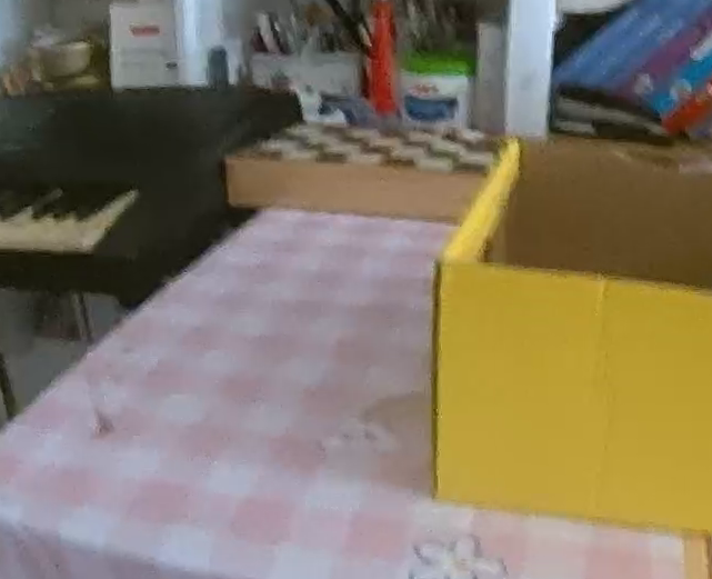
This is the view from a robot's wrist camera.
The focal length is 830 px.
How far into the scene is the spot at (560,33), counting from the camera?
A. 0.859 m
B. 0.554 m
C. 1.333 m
A.
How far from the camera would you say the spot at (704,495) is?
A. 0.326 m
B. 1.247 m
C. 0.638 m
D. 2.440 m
A.
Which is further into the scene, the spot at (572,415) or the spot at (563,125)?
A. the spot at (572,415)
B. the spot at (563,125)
B.
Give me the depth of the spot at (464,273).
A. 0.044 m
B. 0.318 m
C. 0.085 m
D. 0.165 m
B.
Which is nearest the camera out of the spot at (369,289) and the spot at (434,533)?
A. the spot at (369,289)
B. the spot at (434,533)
B.
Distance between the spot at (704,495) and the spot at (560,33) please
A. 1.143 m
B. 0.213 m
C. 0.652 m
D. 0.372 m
C.
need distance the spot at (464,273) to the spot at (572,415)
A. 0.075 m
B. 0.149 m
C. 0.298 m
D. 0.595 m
A.
